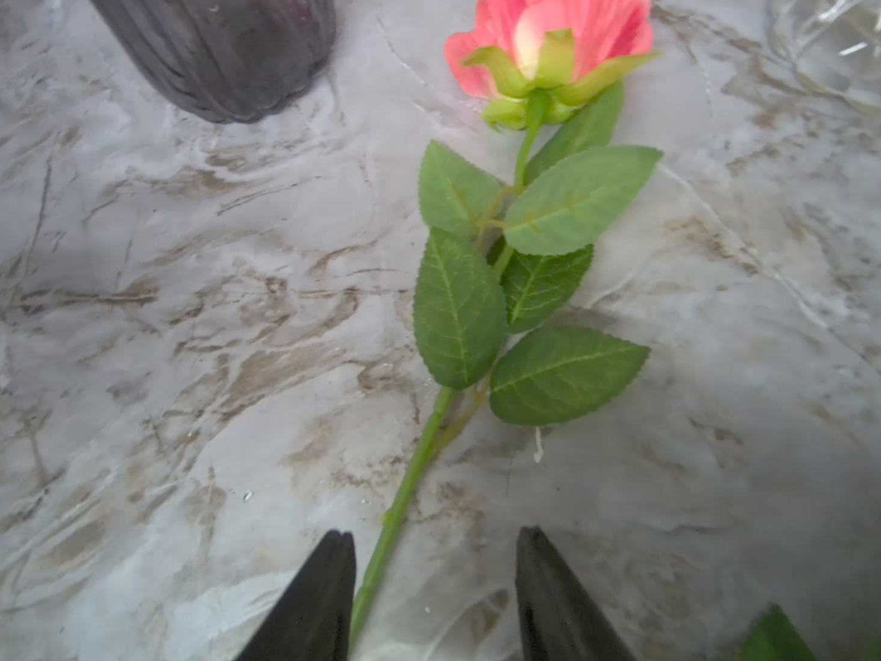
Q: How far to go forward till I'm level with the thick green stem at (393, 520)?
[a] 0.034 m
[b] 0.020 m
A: [a] 0.034 m
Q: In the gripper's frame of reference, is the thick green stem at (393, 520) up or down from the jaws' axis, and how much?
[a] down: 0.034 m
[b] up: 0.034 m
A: [a] down: 0.034 m
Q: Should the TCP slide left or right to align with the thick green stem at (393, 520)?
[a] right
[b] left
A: [b] left
